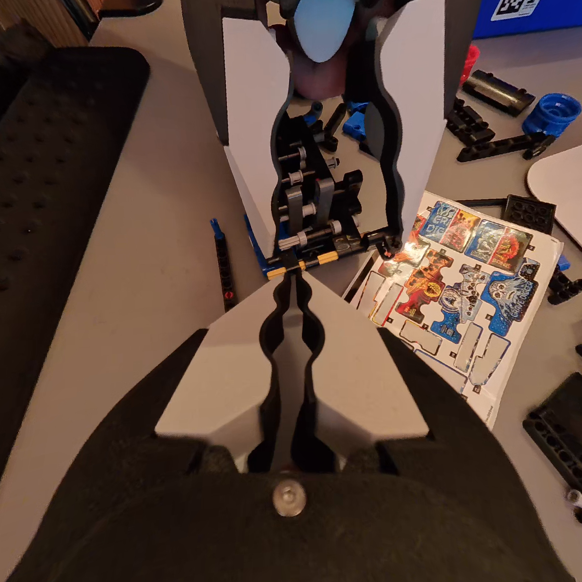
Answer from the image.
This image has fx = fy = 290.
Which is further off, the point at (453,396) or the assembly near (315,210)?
assembly near (315,210)
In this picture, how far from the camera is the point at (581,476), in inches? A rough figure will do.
5
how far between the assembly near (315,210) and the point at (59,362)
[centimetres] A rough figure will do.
18
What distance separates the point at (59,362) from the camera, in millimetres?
179
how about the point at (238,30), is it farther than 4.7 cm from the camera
yes
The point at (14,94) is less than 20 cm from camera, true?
no
